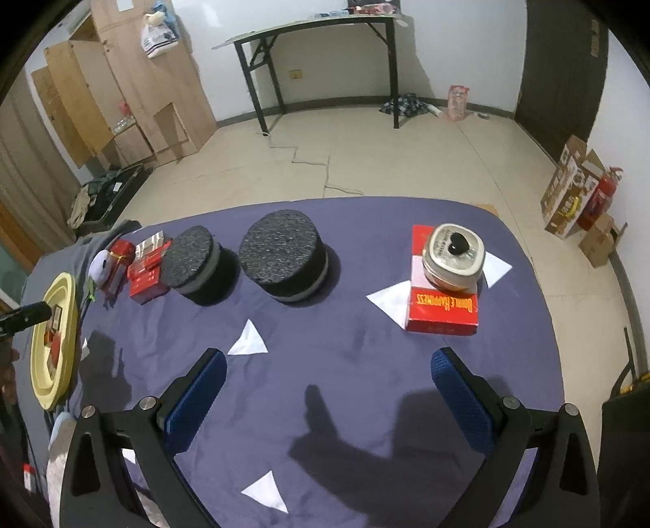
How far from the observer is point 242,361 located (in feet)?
0.675

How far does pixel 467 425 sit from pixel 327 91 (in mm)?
1883

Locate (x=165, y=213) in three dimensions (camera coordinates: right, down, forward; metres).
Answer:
(-0.867, -0.353, 1.120)

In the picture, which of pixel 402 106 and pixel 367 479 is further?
pixel 402 106

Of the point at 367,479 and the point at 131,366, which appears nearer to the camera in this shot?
the point at 367,479

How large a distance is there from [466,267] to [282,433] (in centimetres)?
18.2

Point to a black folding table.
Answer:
(318, 26)

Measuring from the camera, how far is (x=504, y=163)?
958 millimetres

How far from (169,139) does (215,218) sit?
1.647 m

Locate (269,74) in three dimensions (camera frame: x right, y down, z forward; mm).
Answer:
(-393, -1408, 1277)

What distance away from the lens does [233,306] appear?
23.6 cm

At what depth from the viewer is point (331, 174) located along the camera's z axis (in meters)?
1.034

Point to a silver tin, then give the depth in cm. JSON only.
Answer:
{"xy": [453, 256], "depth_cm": 15.1}

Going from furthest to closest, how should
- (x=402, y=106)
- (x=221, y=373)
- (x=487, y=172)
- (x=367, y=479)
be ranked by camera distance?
(x=402, y=106), (x=487, y=172), (x=367, y=479), (x=221, y=373)

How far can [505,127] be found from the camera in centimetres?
114.6

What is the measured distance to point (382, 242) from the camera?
0.237 meters

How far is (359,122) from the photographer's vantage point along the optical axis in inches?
50.36

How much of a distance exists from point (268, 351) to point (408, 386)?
11.9 cm

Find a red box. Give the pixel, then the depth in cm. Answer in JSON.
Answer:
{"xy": [443, 303], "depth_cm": 16.9}

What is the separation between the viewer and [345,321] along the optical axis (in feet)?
0.677
